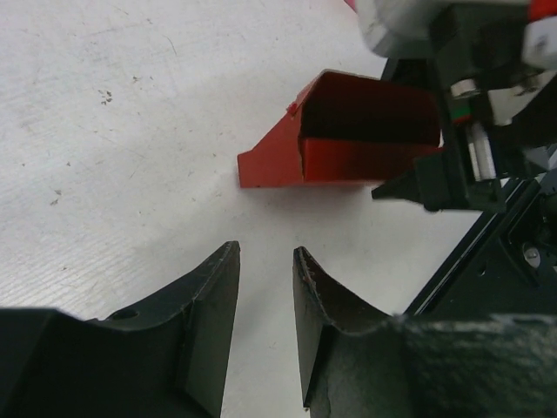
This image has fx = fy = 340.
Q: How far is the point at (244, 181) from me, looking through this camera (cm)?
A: roughly 24.8cm
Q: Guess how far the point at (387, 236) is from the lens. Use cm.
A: roughly 30.6cm
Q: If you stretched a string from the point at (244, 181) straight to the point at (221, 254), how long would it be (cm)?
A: roughly 12.8cm
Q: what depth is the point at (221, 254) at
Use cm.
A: roughly 12.6cm
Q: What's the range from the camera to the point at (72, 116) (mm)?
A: roughly 221mm
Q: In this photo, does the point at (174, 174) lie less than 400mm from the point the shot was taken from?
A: yep
